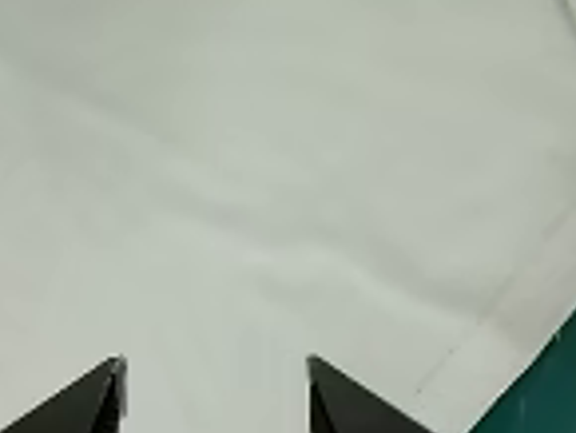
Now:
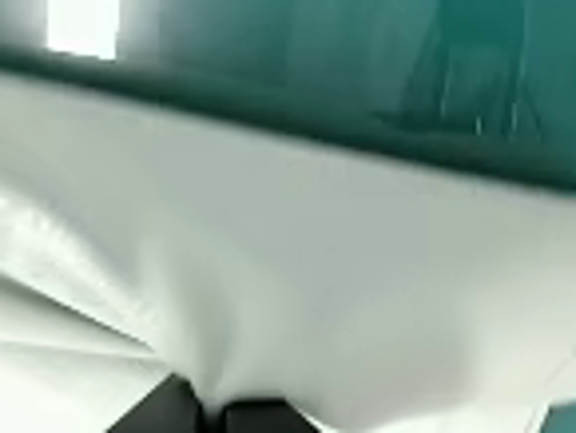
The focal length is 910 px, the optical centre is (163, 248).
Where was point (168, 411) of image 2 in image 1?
on the gripper
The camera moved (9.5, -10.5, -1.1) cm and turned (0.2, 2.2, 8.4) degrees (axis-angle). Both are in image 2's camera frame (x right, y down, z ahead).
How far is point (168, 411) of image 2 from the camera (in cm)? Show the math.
In image 1: it moves with the camera, so can't triangulate
Depth by eye ≈ 14.1 cm
